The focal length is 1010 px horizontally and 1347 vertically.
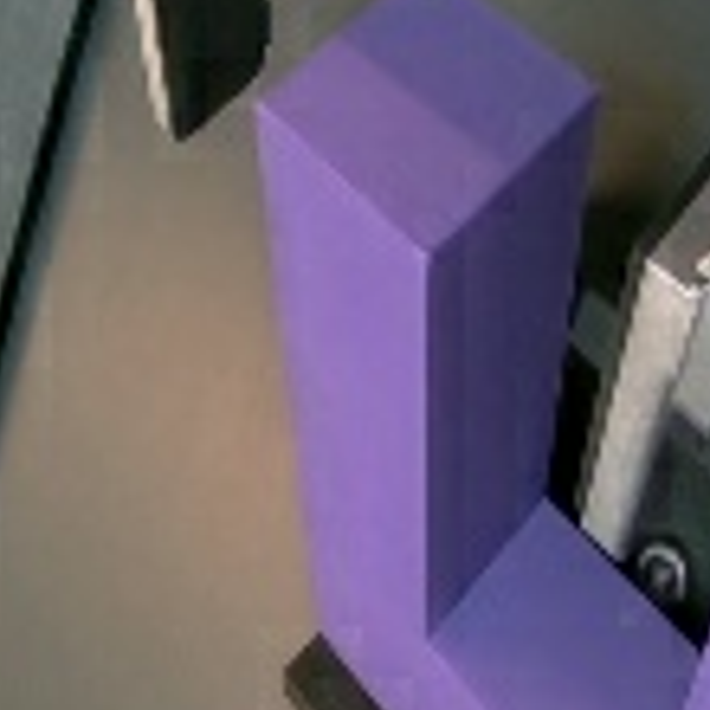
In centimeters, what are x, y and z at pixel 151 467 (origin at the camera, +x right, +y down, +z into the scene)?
(-5.6, 2.3, 27.4)

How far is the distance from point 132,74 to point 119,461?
79 mm

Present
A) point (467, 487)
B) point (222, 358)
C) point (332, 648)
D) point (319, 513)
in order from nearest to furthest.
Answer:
1. point (467, 487)
2. point (319, 513)
3. point (332, 648)
4. point (222, 358)

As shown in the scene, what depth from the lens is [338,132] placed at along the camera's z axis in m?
0.121

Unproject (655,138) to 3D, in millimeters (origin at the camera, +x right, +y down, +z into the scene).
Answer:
(56, -30, 191)

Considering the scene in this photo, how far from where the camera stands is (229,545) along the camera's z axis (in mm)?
256

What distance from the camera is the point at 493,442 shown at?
14.5 centimetres

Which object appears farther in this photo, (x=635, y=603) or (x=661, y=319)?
(x=635, y=603)

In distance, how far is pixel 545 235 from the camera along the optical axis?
0.129m

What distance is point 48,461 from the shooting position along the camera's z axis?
11.83 inches

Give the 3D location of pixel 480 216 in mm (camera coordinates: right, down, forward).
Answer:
(14, -12, 116)

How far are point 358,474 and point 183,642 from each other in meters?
0.133

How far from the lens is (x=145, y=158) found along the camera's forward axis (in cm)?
27.4

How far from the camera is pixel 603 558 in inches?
6.48

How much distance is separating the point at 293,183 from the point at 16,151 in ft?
0.614

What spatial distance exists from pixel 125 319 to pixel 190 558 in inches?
2.11

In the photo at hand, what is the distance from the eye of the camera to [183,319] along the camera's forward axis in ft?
0.872

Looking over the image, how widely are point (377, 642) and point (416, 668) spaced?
0.012 metres

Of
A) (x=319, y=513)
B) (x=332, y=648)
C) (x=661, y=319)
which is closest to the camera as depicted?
(x=661, y=319)

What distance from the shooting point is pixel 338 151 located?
120 millimetres

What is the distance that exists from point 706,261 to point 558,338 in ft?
0.136

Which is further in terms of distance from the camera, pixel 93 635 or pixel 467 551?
pixel 93 635
